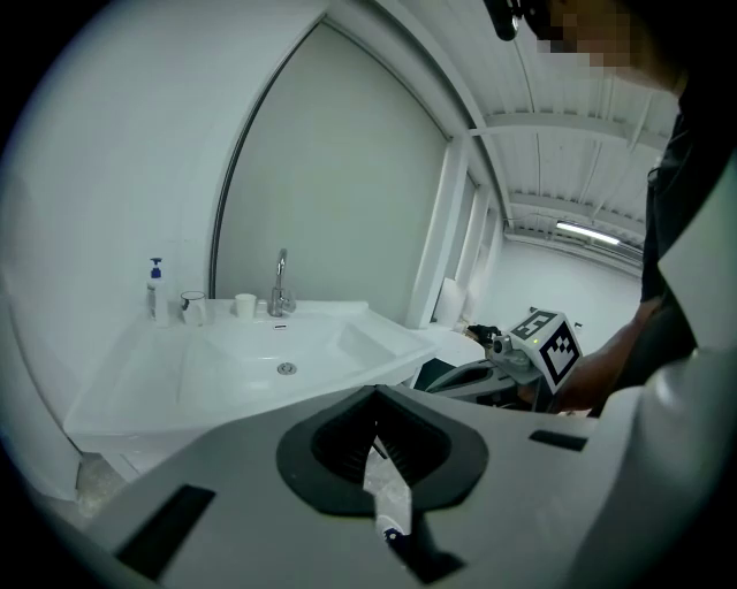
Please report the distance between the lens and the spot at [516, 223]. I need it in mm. About 3259mm
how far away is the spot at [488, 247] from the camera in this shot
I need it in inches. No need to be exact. About 109in
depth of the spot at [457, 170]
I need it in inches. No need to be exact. About 55in
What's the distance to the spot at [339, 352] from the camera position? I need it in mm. About 724mm
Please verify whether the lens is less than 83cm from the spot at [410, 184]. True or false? False
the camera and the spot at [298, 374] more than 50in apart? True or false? False
